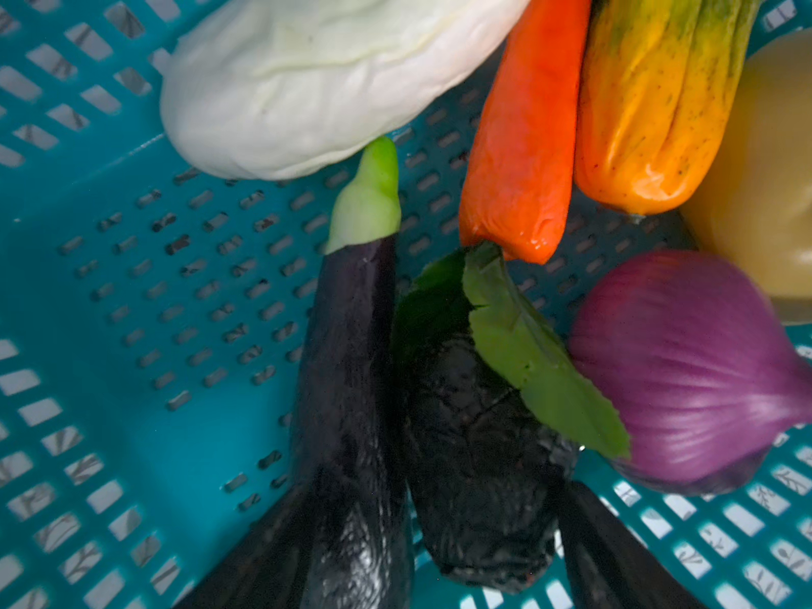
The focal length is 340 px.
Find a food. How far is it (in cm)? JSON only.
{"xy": [665, 52], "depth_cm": 9.8}
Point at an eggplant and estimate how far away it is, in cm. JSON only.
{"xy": [324, 555], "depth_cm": 8.3}
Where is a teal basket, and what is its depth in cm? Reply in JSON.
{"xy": [147, 269], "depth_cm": 12.4}
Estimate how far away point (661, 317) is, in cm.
9.6
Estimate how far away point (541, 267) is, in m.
0.14
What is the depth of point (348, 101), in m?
0.09
